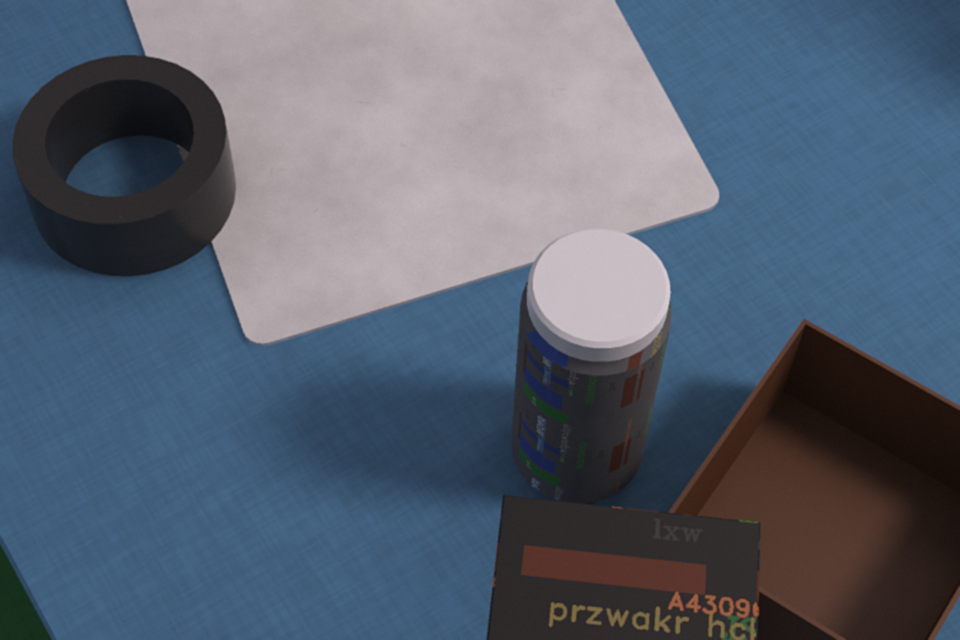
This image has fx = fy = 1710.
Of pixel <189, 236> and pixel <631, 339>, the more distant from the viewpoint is pixel <189, 236>.
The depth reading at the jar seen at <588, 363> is 28.2 inches.
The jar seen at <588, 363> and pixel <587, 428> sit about 2.0 inches from each other.
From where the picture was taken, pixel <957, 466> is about 32.2 inches away.
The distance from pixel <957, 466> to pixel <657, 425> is 5.7 inches.
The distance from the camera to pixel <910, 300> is 35.2 inches.
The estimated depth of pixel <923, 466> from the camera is 32.9 inches.
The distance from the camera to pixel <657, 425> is 33.6 inches.
